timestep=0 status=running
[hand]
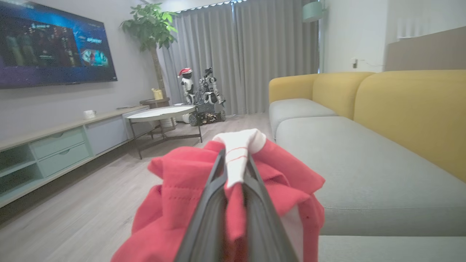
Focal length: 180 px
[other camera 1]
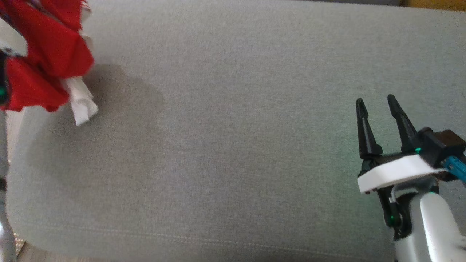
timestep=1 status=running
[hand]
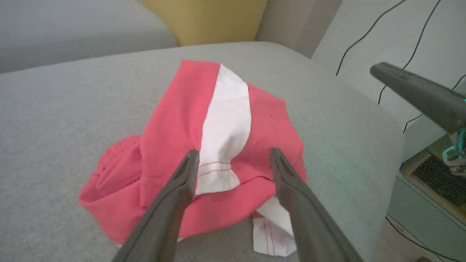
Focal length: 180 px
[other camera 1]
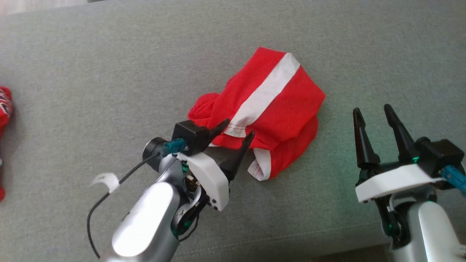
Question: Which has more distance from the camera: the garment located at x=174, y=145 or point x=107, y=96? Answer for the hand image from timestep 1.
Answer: point x=107, y=96

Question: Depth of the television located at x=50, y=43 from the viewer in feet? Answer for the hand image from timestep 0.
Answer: 5.2

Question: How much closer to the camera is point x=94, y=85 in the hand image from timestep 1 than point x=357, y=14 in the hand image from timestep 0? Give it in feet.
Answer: 5.2

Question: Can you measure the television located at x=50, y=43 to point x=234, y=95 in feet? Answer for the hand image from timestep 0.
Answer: 9.2

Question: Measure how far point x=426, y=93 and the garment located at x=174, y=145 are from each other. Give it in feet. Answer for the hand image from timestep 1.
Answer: 0.7

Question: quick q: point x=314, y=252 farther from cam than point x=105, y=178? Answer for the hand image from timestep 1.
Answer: nope

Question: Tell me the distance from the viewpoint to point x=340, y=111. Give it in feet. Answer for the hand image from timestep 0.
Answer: 5.4

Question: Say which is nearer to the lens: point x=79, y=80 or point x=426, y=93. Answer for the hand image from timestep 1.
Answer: point x=426, y=93

